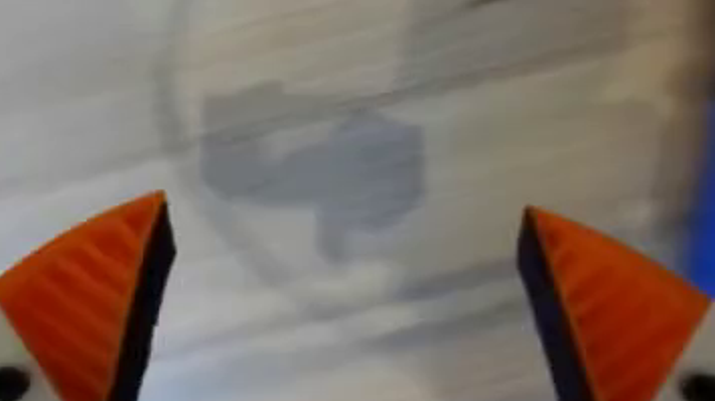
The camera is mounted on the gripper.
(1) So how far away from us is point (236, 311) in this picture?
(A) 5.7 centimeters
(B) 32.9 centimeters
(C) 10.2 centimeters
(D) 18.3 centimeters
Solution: (B) 32.9 centimeters
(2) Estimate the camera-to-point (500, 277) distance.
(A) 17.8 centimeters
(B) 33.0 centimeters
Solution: (B) 33.0 centimeters
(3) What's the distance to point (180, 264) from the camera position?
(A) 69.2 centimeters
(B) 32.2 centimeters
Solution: (B) 32.2 centimeters
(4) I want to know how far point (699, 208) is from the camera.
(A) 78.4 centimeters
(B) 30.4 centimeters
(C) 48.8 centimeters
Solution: (B) 30.4 centimeters
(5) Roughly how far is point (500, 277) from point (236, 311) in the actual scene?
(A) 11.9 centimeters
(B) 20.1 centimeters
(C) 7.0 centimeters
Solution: (A) 11.9 centimeters
